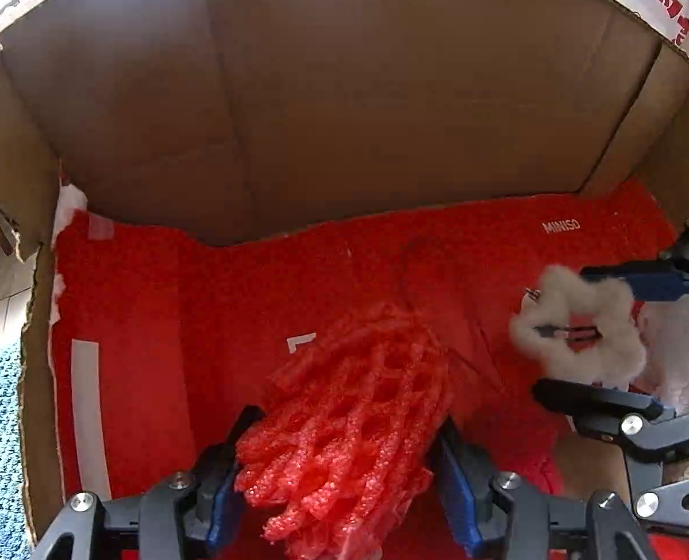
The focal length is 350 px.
Query: Point (146,306) — depth? Measure in mm. Roughly is fine. Don't use digits.
Result: One hundred fourteen millimetres.
Query: Estimate, in the real 3D scene, the distance from point (170,169) to point (146,306). Measure in mm. Roughly is fine. Don't use digits.
Result: Fifty millimetres.
Query: If I'm looking through this camera, how far away is point (296,530)? Measure in mm. Roughly is fine. Don't use digits.
Result: Sixty-two millimetres.
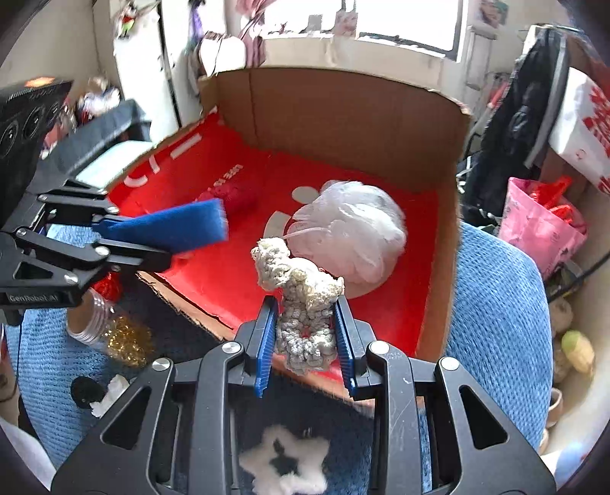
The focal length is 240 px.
Query: Point (106,190) — depth? Measure in mm. Roughly is fine. Don't use digits.
Result: One hundred ninety-two millimetres.
Query: Estimate, in the real 3D scene, the distance from point (169,71) to point (142,299). Measure in mm. Roughly is fine. Don't use digits.
Result: One thousand six hundred sixty-nine millimetres.
Query: If I'm looking through this camera, how far away is point (157,310)? Measure in mm. Roughly is fine. Don't use digits.
Result: One hundred sixty-nine millimetres.
